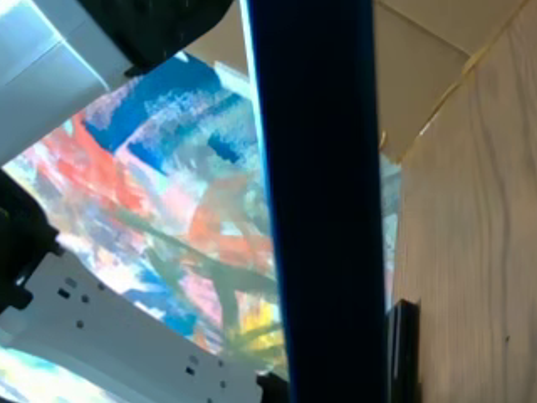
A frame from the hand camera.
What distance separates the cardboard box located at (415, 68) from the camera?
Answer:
roughly 0.810 m
